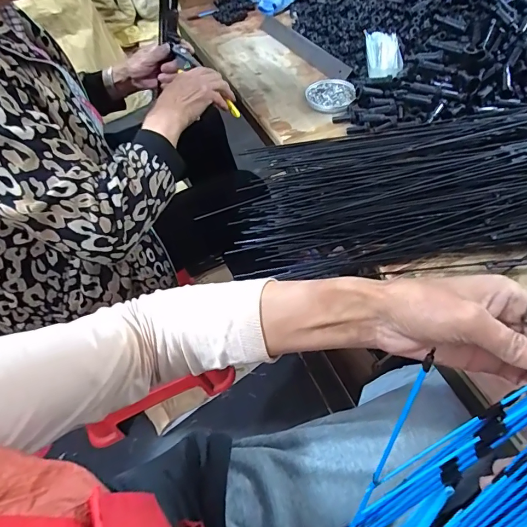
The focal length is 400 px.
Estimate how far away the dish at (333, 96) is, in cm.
71.6
